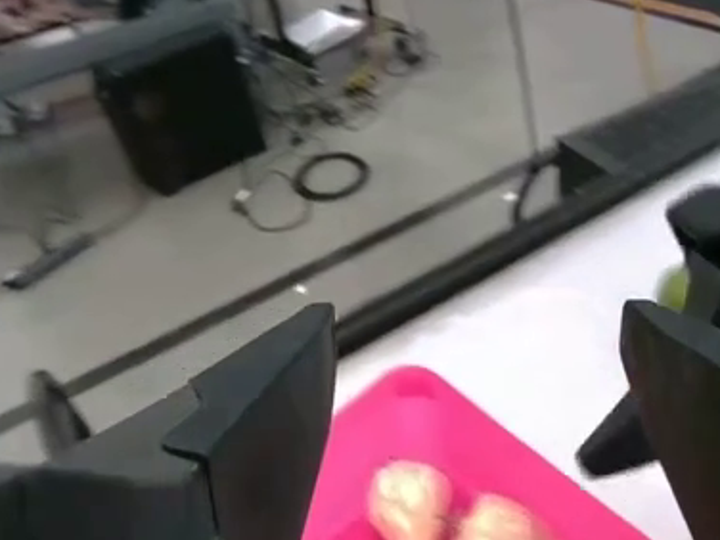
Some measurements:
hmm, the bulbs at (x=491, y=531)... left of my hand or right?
right
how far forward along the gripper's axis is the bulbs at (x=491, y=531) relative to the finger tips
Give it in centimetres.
10.8 cm
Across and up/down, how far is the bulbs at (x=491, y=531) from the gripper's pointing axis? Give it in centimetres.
2.1 cm right, 15.7 cm down
